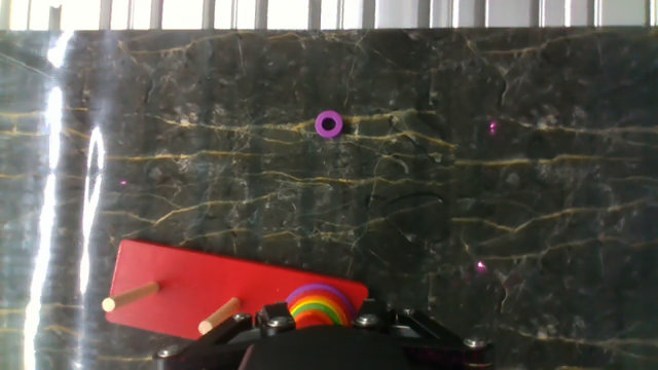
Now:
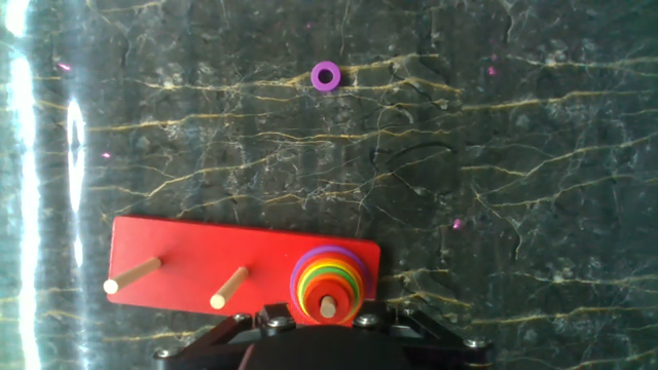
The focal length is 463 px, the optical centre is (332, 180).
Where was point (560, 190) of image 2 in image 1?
[547, 248]
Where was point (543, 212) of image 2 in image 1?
[529, 268]
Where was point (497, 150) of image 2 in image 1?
[486, 204]
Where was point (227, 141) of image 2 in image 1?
[233, 177]
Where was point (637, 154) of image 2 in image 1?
[624, 219]
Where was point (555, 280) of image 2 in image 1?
[539, 336]
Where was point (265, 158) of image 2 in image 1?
[267, 196]
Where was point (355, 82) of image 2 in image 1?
[356, 131]
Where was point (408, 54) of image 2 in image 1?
[407, 110]
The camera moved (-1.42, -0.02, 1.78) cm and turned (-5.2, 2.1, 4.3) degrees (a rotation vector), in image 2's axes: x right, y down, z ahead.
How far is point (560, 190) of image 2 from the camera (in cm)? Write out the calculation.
Match in image 1: (547, 248)
Lens distortion: small
With the camera's turn undone = (547, 248) rotated by (5.2, -2.1, -4.3) degrees = (528, 190)
Shift in x = 528 - 560 = -32 px
Pixels from centre = 528 - 332 = 196 px
Depth = (focal length × move right - pixels from centre × move ahead) / shift = (463 × (-1.42) - 196 × 1.78) / (-32) = (-657.46 - 348.88) / (-32) = -1006.34 / (-32) = 31.4 cm
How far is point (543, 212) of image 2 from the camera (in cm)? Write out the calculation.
Match in image 1: (529, 268)
Lens distortion: small
With the camera's turn undone = (529, 268) rotated by (5.2, -2.1, -4.3) degrees = (511, 210)
Shift in x = 511 - 543 = -32 px
Pixels from centre = 511 - 332 = 179 px
Depth = (focal length × move right - pixels from centre × move ahead) / shift = (463 × (-1.42) - 179 × 1.78) / (-32) = (-657.46 - 318.62) / (-32) = -976.08 / (-32) = 30.5 cm
